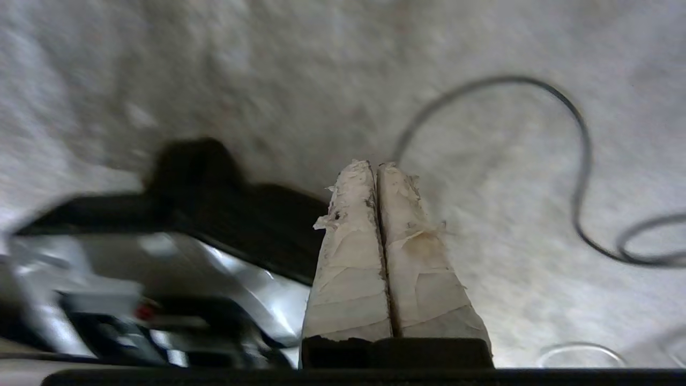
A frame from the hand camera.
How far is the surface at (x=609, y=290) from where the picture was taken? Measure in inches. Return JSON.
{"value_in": 24.2}
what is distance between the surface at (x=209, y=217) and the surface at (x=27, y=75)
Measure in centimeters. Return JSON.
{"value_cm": 46.1}
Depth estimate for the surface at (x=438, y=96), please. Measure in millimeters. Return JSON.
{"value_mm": 454}
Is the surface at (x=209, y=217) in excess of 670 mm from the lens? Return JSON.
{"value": false}
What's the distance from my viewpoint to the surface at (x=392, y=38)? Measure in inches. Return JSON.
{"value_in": 16.7}
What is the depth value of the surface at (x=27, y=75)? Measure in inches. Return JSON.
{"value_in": 21.0}
